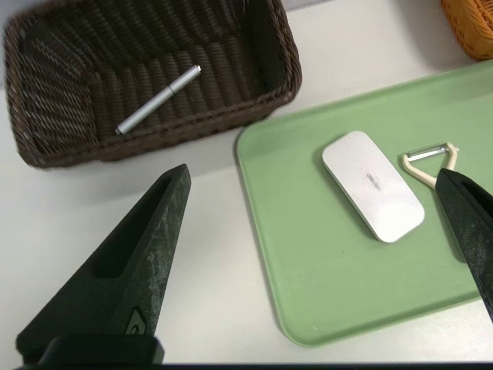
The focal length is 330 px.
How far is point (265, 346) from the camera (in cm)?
35.9
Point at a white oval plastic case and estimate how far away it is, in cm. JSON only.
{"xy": [374, 185], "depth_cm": 36.7}
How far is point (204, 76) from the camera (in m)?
0.44
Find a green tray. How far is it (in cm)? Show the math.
Position in the image: (318, 288)
Endpoints: (392, 86), (454, 306)
Size in pixels = sqrt((454 - 392)^2 + (306 - 86)^2) = 229 px
True size: about 27.4 cm
Distance from the camera = focal length * true size / size in pixels = 330 * 27.4 / 229 = 39.5 cm
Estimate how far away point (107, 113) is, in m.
0.43
